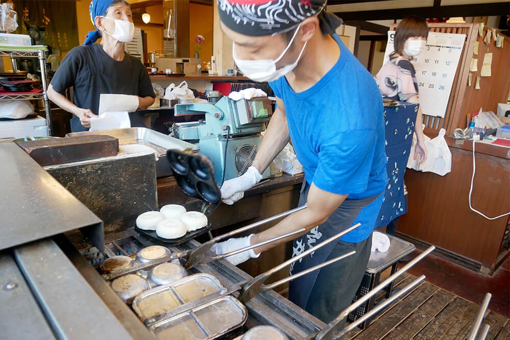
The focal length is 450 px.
The width across the wall calendar works out to 0.5 metres.
Between the stainless steel tray near (146, 140) and the white face mask near (266, 64), the lens is nearest to the white face mask.
